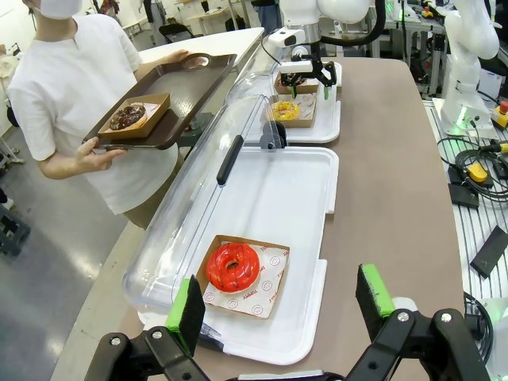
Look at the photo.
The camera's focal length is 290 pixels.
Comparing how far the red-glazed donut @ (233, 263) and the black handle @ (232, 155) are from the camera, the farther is the red-glazed donut.
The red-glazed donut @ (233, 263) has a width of 89 millimetres.
